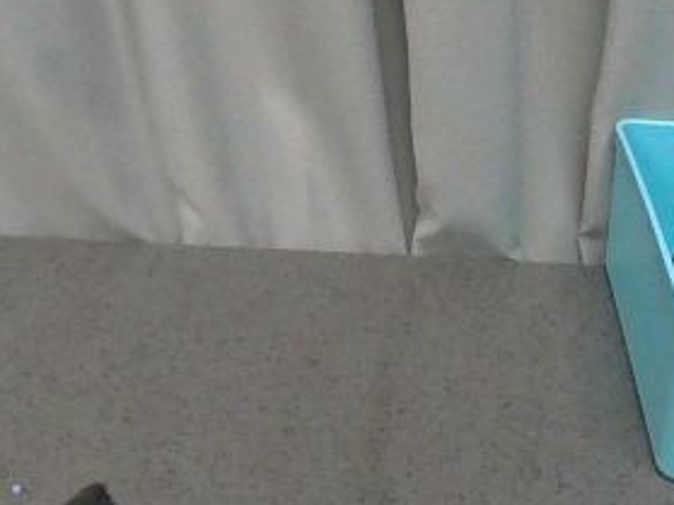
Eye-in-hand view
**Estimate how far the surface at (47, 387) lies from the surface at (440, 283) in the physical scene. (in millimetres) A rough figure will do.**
About 263 millimeters.

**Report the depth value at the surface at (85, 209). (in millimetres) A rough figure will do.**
About 679 millimeters.

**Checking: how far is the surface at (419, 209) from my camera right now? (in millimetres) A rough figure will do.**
About 648 millimeters.

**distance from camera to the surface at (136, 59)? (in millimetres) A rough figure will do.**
About 628 millimeters.

